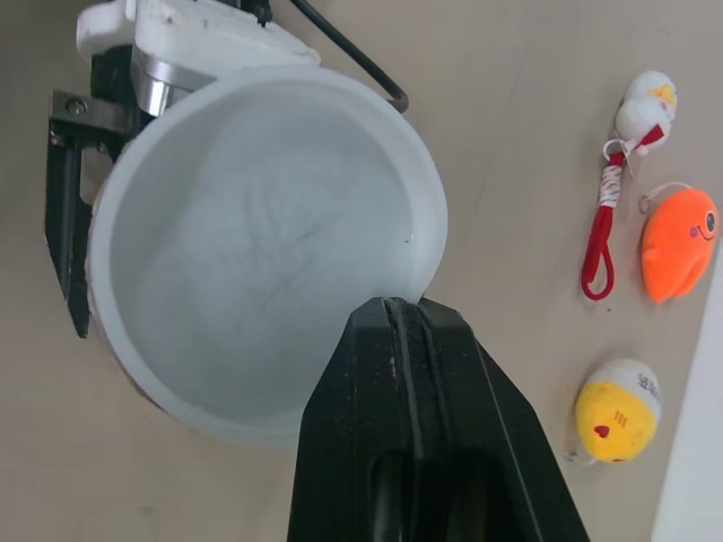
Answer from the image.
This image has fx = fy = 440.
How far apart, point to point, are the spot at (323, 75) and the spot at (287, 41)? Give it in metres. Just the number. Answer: 0.054
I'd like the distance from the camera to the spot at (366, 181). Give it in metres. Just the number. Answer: 0.100
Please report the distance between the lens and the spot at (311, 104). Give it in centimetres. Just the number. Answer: 8.7
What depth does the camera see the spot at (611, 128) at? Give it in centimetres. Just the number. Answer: 39.4
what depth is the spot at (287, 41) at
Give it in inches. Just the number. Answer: 4.9
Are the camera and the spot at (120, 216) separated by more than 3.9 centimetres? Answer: yes
